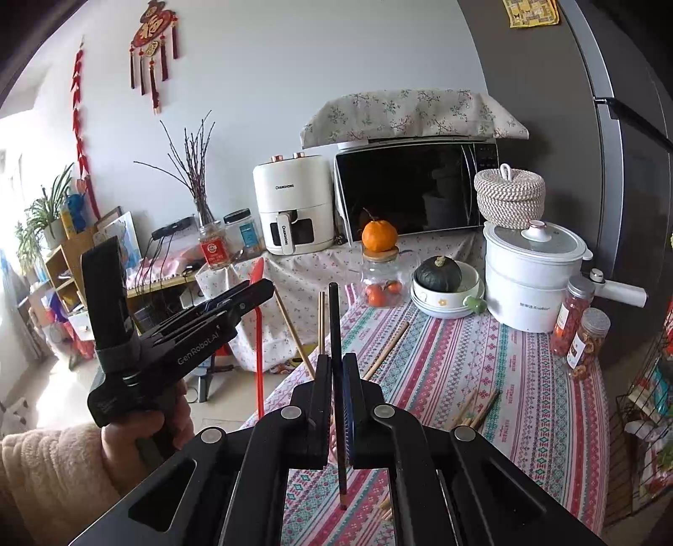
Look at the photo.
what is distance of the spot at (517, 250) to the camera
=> Roughly 35.9 cm.
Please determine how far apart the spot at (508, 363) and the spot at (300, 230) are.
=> Roughly 61.7 cm.
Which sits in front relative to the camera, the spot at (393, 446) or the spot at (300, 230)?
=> The spot at (393, 446).
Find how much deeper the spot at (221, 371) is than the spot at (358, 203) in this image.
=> Roughly 25.9 cm.
